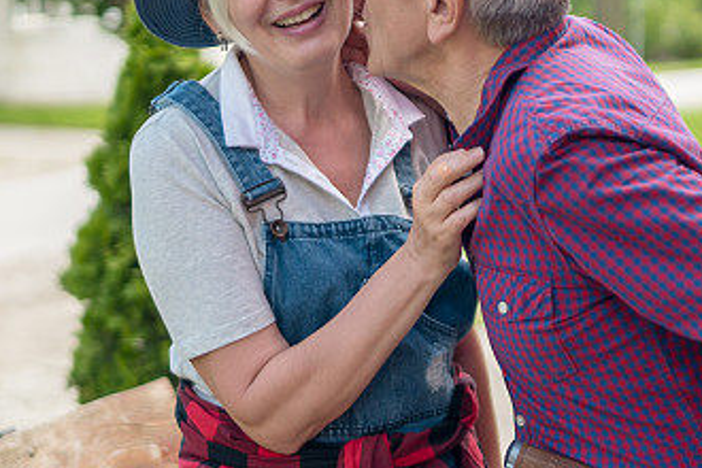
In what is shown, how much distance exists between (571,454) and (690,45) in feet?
210

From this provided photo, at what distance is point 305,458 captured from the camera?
2.32m

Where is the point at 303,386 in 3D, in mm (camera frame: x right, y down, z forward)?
(-65, 209, 2136)

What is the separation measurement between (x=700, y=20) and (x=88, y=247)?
62.7 metres

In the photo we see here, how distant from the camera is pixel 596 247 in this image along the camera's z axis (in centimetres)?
179

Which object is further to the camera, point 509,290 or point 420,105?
point 420,105

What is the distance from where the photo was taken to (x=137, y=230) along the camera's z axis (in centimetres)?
228

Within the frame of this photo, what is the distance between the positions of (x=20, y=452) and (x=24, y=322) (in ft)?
23.1

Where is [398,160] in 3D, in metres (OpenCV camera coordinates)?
(0.08, -0.11, 2.41)

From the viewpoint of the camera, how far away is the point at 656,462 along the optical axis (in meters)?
1.98

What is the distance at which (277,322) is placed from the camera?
7.43 ft

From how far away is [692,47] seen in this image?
210 ft

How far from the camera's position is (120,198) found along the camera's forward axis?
4.83 metres

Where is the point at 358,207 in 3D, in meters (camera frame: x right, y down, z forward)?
(0.01, -0.04, 2.34)

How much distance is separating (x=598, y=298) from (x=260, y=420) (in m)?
0.56

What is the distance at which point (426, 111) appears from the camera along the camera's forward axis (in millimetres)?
2466

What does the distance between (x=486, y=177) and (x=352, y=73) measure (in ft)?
2.05

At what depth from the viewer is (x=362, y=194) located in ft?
7.65

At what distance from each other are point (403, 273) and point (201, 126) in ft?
1.35

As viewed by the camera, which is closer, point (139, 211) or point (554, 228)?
point (554, 228)

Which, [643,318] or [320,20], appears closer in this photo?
[643,318]
